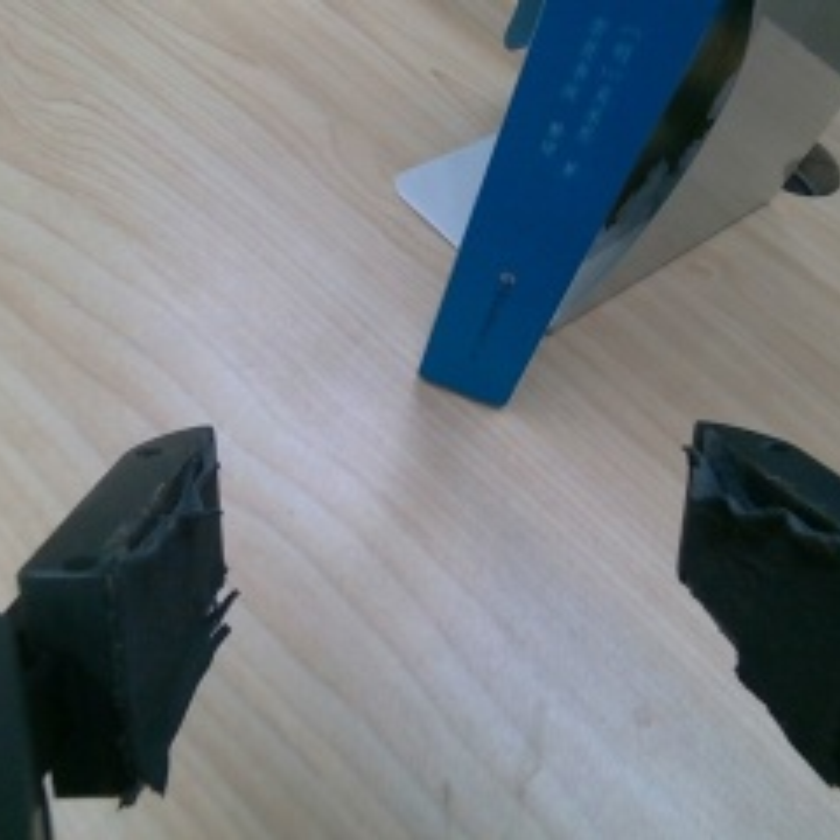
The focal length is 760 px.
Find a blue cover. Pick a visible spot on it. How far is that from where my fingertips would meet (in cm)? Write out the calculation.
Where the fingertips would meet: pixel (451, 464), depth ≈ 11.2 cm
Blue cover: pixel (617, 47), depth ≈ 13.6 cm
Ahead = object depth - fingertip depth = 13.6 - 11.2 = 2.4 cm
Right of the fingertips ≈ 3.2 cm
Down from the fingertips ≈ -7.4 cm
Straight-line distance = √(ahead² + right² + down²) = √(2.4² + 3.2² + (-7.4)²) = 8.4 cm
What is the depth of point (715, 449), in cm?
9.4
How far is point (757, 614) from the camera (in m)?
0.08
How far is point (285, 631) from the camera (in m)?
0.18
